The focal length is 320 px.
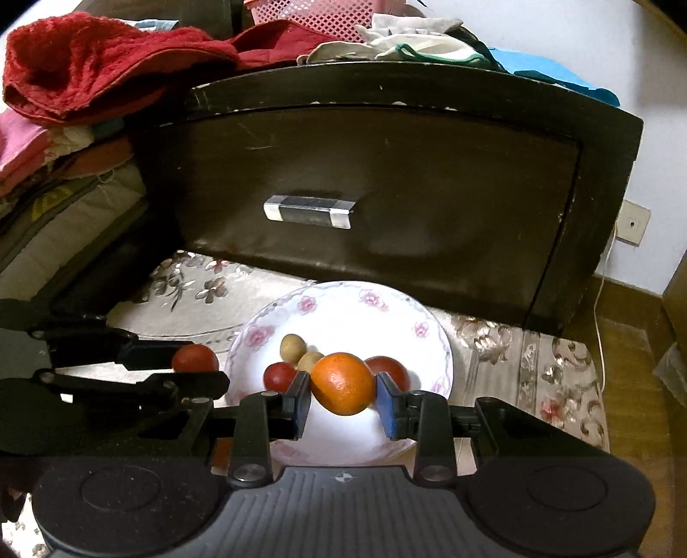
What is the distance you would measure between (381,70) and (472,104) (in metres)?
0.069

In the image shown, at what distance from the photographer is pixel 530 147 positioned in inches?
7.06

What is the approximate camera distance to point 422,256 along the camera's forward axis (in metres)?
0.283

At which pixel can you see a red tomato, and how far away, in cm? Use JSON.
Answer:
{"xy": [278, 374], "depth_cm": 23.4}

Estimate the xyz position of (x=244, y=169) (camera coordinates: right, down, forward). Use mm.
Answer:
(-102, -133, 290)

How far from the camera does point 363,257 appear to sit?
311 mm

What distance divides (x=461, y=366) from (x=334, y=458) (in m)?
0.133

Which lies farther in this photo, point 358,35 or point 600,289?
point 600,289

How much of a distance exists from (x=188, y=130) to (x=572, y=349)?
0.452 meters

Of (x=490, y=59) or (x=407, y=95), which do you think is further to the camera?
(x=490, y=59)

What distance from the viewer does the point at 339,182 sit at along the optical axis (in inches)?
10.40

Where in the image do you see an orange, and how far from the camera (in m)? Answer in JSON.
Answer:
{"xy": [342, 383], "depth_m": 0.126}

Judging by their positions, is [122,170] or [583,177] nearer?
[583,177]

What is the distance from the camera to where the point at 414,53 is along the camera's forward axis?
0.192 m

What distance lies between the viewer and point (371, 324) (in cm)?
28.9

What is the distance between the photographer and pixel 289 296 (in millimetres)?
296

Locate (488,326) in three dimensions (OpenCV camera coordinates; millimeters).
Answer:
(134, 23, 277)

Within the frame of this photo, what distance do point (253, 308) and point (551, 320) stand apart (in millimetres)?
308

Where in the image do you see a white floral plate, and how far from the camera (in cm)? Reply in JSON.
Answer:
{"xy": [357, 309], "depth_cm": 29.7}

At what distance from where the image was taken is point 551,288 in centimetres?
24.4
